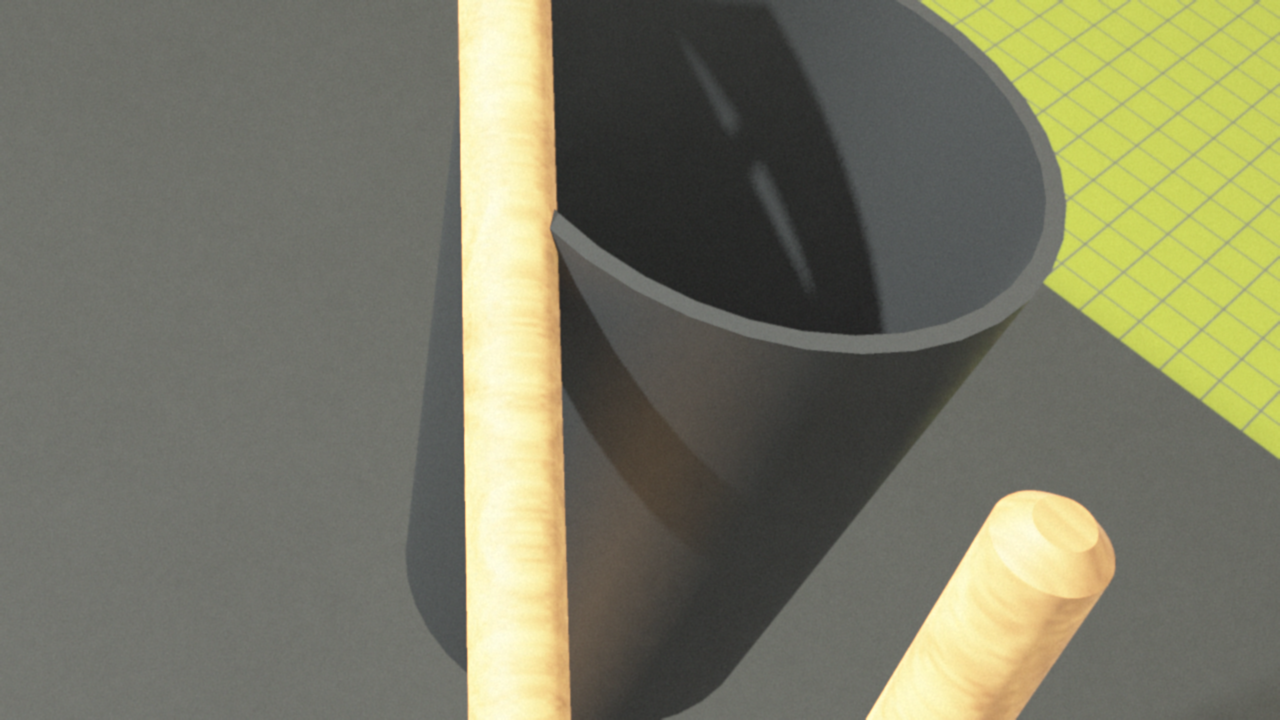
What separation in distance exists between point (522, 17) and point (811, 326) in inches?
3.75

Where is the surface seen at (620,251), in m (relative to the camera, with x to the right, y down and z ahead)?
(-0.003, -0.018, 0.357)

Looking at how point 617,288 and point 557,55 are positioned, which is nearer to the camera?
point 617,288

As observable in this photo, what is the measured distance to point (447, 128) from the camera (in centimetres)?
73.3

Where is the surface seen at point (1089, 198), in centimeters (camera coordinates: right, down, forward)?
(44.1, -15.8, 217.0)

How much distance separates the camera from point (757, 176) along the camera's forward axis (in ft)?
1.14

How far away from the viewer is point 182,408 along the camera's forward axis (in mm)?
622

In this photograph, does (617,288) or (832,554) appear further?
(832,554)

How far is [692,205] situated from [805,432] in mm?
78

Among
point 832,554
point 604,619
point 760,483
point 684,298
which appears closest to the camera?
point 684,298

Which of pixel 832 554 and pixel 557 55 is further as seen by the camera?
pixel 832 554

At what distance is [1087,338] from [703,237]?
417 millimetres

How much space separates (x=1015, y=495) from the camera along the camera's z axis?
0.14 m

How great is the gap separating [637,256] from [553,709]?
4.80 inches

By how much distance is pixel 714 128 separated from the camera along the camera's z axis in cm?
34.4

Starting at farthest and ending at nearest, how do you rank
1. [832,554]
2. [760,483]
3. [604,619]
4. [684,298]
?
[832,554] → [604,619] → [760,483] → [684,298]

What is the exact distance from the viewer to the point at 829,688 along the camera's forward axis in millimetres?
616

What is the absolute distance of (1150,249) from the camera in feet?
7.02

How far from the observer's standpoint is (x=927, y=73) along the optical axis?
1.067ft

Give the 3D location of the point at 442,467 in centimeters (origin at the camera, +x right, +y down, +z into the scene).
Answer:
(-2.9, 1.6, 32.4)

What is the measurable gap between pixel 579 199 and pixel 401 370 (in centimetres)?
31.4

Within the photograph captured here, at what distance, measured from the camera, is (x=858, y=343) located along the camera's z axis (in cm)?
27.1

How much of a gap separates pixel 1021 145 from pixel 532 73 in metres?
0.08
